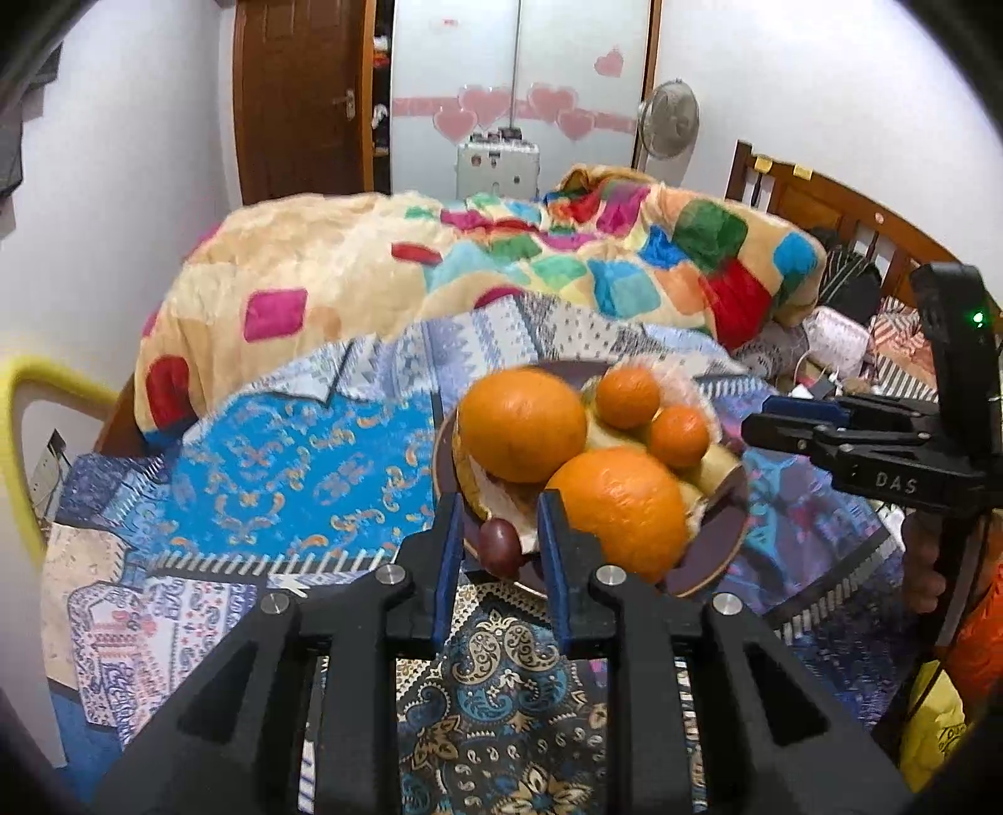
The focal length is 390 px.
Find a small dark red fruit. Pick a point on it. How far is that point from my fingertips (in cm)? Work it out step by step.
Where the fingertips would meet: at (502, 504), depth ≈ 13.1 cm
Small dark red fruit: at (499, 550), depth ≈ 15.9 cm
Ahead = object depth − fingertip depth = 15.9 − 13.1 = 2.8 cm
Right of the fingertips ≈ -0.1 cm
Down from the fingertips ≈ 2.8 cm
Total distance = √(ahead² + right² + down²) = √(2.8² + (-0.1)² + 2.8²) = 4.0 cm
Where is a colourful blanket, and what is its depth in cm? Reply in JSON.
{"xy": [301, 273], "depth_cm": 48.3}
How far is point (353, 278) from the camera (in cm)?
47.6
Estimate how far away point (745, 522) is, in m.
0.18
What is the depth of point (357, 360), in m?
0.40
